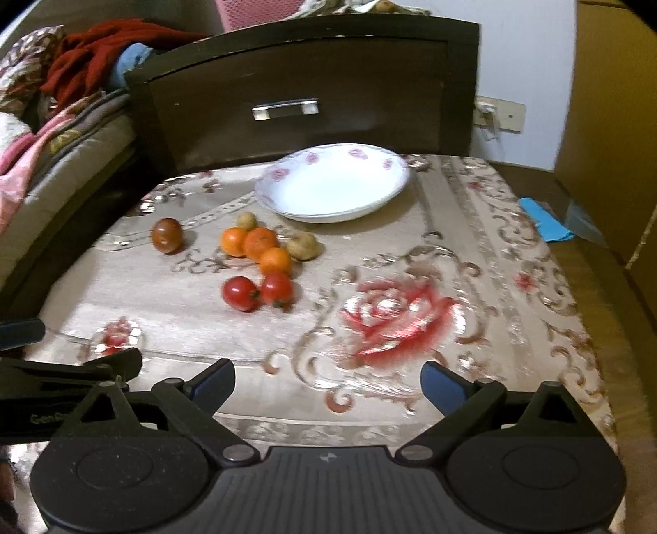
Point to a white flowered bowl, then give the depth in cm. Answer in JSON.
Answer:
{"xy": [332, 185], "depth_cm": 37.2}

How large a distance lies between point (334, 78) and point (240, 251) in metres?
0.271

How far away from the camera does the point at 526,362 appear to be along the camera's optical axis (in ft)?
0.618

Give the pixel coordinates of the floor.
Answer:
(601, 291)

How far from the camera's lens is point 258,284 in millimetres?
280

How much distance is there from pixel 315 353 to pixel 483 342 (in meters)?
0.128

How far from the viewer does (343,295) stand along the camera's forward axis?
0.850 ft

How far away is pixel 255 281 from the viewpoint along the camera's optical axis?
0.284 meters

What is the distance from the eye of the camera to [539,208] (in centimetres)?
75.8

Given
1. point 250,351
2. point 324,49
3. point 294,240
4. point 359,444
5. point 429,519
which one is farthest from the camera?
point 324,49

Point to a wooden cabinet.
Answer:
[616,123]

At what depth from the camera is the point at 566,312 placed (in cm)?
20.9

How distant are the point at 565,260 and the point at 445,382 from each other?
0.766 metres

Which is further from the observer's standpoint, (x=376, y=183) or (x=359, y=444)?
(x=376, y=183)

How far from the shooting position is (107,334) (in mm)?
250

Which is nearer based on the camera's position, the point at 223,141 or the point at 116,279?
the point at 116,279

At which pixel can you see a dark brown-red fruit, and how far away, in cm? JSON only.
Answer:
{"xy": [166, 235], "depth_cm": 30.8}

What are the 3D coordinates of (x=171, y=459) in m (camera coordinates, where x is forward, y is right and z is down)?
(0.049, -0.033, 0.034)

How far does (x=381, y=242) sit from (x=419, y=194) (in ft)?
0.343

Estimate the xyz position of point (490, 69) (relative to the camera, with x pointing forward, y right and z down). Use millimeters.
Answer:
(557, 419, -580)

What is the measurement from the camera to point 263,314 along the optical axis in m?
0.255
